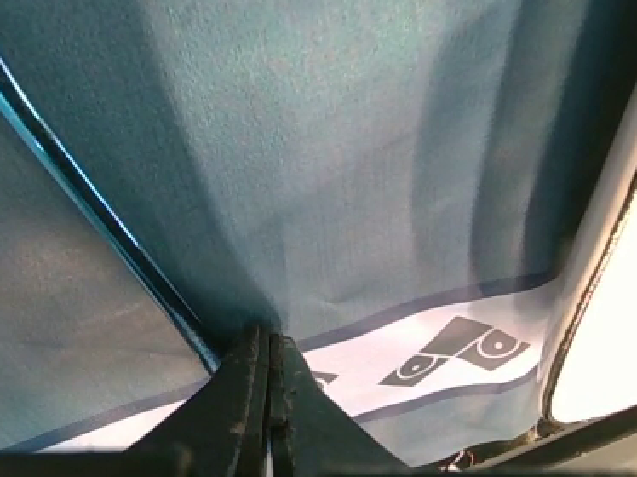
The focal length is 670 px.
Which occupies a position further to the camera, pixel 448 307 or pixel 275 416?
pixel 448 307

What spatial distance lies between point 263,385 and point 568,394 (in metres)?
0.082

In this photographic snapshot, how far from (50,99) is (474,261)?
0.100 m

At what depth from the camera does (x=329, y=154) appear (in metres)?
0.115

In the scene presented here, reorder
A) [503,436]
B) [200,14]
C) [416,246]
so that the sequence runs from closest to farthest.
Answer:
[200,14]
[416,246]
[503,436]

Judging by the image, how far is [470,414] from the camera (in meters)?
0.219

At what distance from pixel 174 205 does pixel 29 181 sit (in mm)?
24

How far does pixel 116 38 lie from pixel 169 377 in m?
0.083

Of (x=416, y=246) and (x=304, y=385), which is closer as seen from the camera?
(x=304, y=385)

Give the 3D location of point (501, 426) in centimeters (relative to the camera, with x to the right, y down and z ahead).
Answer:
(6.4, 6.7, 23.6)

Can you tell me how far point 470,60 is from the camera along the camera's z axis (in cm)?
11.1

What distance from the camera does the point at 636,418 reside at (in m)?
0.314

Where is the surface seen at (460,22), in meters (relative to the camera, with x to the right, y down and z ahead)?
(0.022, -0.033, 0.105)

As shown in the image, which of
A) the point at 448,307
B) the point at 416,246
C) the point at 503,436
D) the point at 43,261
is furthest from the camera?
the point at 503,436

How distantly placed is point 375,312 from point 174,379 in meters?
0.049

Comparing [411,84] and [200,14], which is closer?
[200,14]

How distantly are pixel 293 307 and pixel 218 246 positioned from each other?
0.095 ft

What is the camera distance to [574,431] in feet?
0.975

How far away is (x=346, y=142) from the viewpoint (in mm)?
114

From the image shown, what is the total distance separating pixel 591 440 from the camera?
31.1cm

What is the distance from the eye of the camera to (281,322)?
0.480 ft

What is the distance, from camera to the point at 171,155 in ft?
0.338

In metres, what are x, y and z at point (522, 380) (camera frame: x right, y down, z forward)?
(0.064, 0.045, 0.212)
